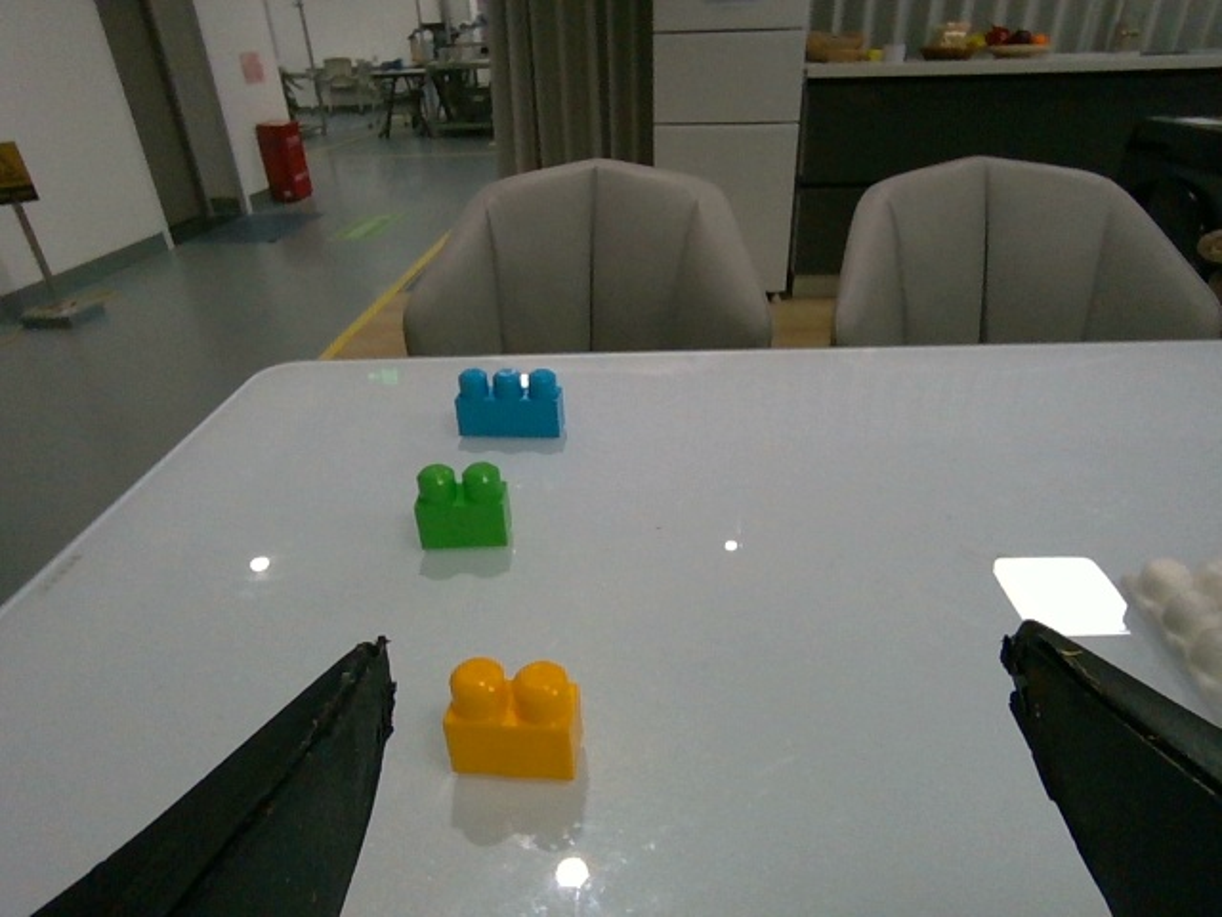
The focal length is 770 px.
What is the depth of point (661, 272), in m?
1.01
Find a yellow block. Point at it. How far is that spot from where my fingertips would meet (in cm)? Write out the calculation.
Where the fingertips would meet: at (677, 630), depth ≈ 10.2 cm
Yellow block: at (512, 719), depth ≈ 36.9 cm
Forward = object depth − fingertip depth = 36.9 − 10.2 = 26.7 cm
Right of the fingertips ≈ -5.6 cm
Down from the fingertips ≈ 9.9 cm
Distance = √(forward² + right² + down²) = √(26.7² + (-5.6)² + 9.9²) = 29.0 cm
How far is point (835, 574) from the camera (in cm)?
52.3
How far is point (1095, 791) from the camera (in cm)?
8.4
